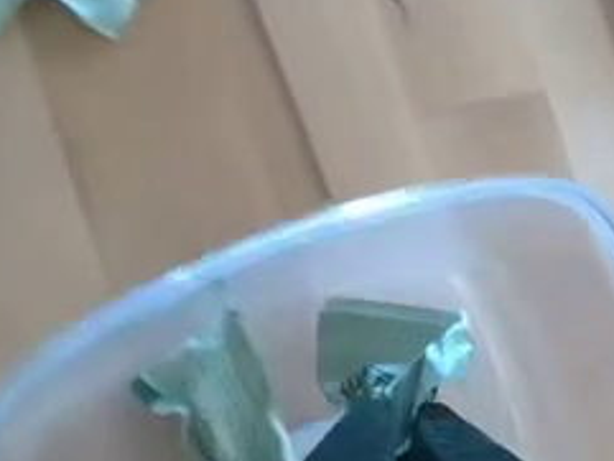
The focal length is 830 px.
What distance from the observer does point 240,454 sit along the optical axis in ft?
0.547

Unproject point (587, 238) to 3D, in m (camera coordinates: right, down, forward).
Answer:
(0.077, 0.002, 0.227)

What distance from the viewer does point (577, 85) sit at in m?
0.237

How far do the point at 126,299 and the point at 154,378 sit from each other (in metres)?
0.017

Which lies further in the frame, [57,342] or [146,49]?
[146,49]

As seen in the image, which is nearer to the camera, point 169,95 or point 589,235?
point 169,95

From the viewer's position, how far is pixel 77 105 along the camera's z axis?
182mm

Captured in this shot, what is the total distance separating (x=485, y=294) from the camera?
210 millimetres

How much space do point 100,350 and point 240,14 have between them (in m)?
0.085

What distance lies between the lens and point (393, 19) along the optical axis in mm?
217

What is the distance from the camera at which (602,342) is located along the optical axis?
222 mm

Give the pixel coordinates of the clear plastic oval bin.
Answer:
[612, 289]

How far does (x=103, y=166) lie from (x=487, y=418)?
110 mm

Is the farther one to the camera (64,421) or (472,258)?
(472,258)

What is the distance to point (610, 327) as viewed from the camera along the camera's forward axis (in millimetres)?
223

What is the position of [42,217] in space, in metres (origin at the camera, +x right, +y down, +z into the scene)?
(-0.054, -0.002, 0.174)

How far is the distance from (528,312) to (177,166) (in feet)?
0.319

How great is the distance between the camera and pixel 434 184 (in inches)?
8.34
